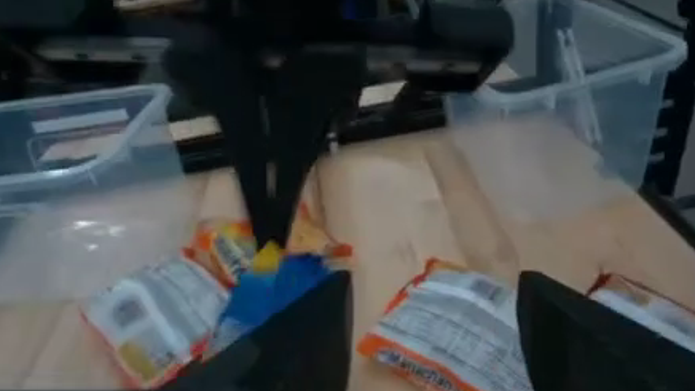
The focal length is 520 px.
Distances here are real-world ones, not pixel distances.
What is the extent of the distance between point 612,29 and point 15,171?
2.233ft

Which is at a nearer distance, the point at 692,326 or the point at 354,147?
the point at 692,326

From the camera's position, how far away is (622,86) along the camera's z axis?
0.422 meters

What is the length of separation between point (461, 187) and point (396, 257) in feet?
0.442

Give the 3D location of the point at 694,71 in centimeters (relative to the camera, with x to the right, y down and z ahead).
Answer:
(51.0, -18.4, 71.4)

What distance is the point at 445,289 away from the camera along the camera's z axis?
1.309 ft

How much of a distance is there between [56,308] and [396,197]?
360mm

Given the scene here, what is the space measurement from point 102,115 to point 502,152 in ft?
1.403

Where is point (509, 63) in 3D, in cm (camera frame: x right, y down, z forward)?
(21.7, -17.7, 67.7)

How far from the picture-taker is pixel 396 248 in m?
0.511

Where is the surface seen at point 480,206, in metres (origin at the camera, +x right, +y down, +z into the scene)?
(0.143, 0.012, 0.543)

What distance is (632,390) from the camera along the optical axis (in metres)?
0.061

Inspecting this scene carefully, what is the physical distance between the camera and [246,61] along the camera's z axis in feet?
0.613

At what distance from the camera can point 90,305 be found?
46.5 cm

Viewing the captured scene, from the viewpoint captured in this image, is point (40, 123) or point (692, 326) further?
point (40, 123)

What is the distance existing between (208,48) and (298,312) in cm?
12.9

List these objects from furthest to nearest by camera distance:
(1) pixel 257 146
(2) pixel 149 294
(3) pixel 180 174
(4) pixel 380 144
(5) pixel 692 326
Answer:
1. (4) pixel 380 144
2. (3) pixel 180 174
3. (2) pixel 149 294
4. (5) pixel 692 326
5. (1) pixel 257 146

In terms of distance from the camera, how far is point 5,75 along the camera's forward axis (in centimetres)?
265.7

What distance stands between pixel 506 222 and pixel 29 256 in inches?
17.86

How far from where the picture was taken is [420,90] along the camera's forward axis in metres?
0.236

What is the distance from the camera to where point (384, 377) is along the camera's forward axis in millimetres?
386

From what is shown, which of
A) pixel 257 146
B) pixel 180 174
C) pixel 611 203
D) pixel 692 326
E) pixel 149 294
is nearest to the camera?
pixel 257 146
